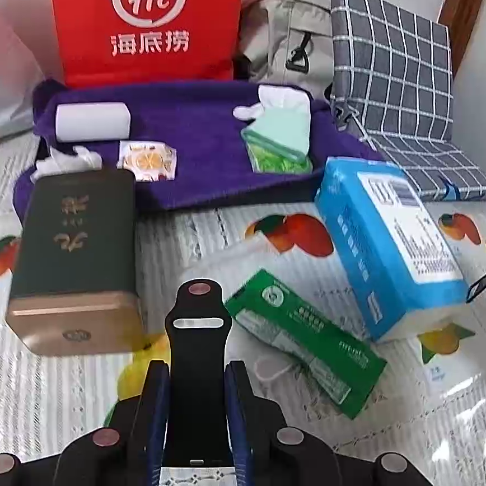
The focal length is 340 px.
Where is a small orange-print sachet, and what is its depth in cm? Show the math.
Position in the image: (146, 160)
Edges: (117, 160), (177, 163)
Apparent span = √((177 − 117)² + (163 − 160)²) = 60 px
True span ≈ 6.1 cm
Depth = focal length × true span / apparent span = 340 × 6.1 / 60 = 34.6 cm
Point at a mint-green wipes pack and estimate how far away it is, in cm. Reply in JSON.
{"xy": [277, 135], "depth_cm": 32.6}
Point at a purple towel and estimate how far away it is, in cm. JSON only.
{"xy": [190, 141], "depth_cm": 36.5}
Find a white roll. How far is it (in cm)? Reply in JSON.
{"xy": [91, 122], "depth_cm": 32.7}
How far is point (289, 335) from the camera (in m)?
0.23
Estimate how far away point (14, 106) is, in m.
0.33
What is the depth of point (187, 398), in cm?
11.5
